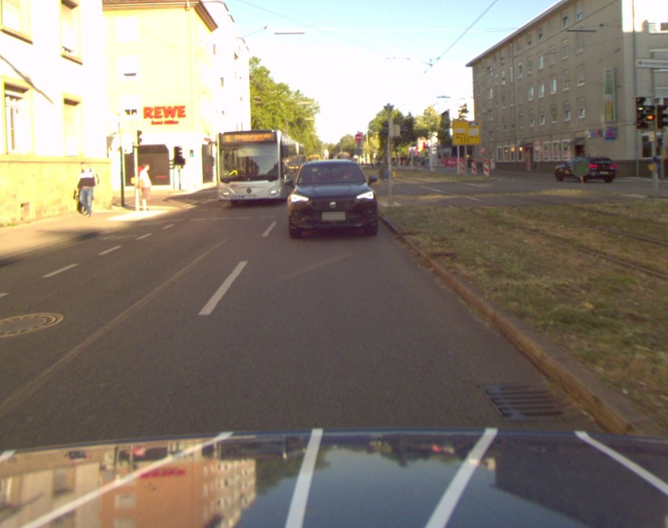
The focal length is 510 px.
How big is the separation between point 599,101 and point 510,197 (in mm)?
27455

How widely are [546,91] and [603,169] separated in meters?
21.4

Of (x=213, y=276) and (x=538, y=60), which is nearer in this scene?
(x=213, y=276)

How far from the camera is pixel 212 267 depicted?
8612 mm

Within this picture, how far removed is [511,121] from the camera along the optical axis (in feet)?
187

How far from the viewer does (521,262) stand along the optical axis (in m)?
7.49

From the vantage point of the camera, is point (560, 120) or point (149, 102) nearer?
point (149, 102)

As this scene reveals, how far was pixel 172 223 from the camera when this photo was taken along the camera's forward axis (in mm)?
15682

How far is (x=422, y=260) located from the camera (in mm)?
8165

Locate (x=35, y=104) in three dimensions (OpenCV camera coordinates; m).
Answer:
(-8.82, -4.69, 14.28)

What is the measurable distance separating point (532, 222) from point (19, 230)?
42.2ft

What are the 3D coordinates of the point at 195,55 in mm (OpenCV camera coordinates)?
(-9832, -14687, 34139)

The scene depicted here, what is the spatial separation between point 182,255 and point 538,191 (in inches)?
582

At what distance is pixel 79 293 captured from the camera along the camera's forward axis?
7212mm

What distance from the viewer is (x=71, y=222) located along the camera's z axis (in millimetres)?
15312

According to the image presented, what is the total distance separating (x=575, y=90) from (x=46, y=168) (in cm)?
4174

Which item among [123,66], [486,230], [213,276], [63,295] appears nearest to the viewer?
[63,295]

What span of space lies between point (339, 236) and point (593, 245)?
486cm

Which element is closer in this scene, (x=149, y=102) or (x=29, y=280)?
(x=29, y=280)

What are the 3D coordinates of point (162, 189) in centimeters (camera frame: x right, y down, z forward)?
(-1213, -532, 3550)

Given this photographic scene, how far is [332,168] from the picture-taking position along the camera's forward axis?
1230 cm

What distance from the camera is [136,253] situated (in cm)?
1033

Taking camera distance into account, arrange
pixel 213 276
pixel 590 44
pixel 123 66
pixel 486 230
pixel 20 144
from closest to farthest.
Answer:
1. pixel 213 276
2. pixel 486 230
3. pixel 20 144
4. pixel 123 66
5. pixel 590 44
